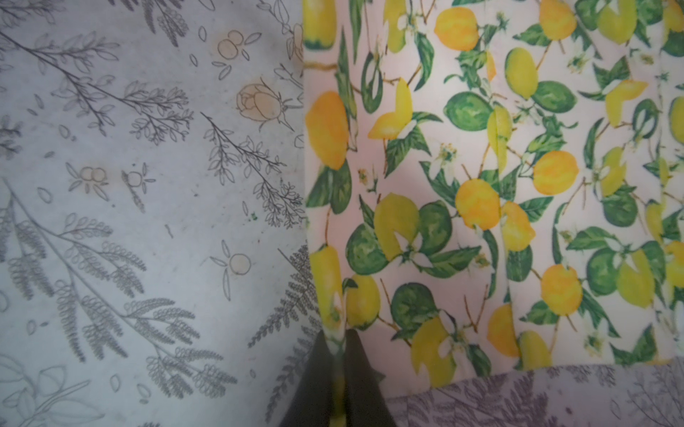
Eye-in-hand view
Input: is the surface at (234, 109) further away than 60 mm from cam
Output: yes
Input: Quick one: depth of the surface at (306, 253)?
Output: 103 mm
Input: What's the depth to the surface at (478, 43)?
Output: 123 mm
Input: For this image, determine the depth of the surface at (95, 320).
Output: 89 mm
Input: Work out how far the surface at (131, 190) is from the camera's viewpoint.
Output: 95 mm
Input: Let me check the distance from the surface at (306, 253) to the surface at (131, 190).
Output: 73 mm
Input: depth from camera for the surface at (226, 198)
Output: 100 mm
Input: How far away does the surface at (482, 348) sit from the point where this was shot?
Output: 112 mm
